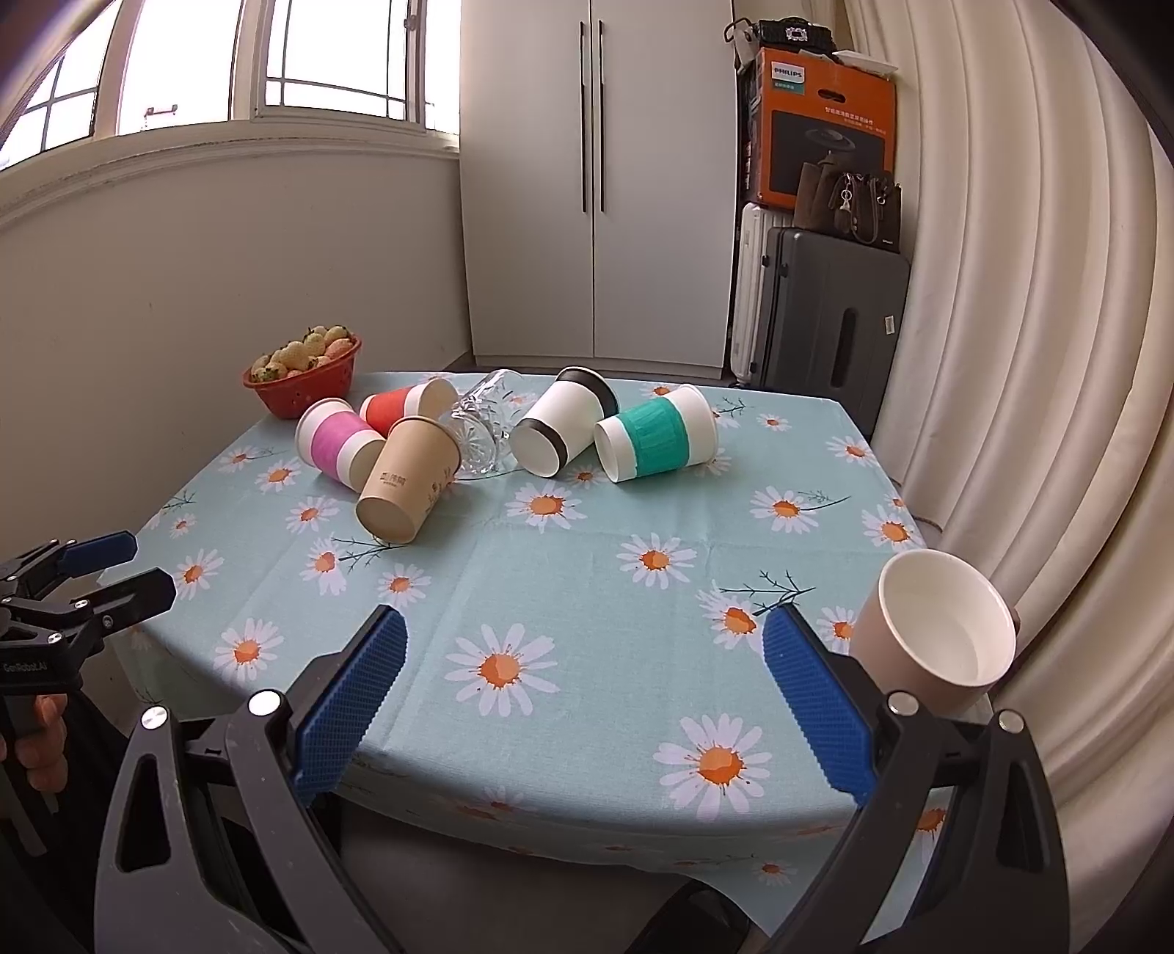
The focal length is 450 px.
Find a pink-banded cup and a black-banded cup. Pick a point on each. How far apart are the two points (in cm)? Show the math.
Pink-banded cup: pixel (334, 441), depth ≈ 36.3 cm
Black-banded cup: pixel (562, 430), depth ≈ 38.2 cm
Offset in the image plane ≈ 20.6 cm
Depth offset = 38.2 - 36.3 = 1.9 cm
Straight-line distance = √(offset in the image plane² + depth offset²) = √(20.6² + 1.9²) = 20.7 cm
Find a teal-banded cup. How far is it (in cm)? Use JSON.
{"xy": [657, 434], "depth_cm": 36.7}
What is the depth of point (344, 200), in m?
0.88
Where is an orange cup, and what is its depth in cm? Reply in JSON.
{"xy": [404, 404], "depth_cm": 40.5}
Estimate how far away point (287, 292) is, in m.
0.80
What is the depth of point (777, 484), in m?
0.39
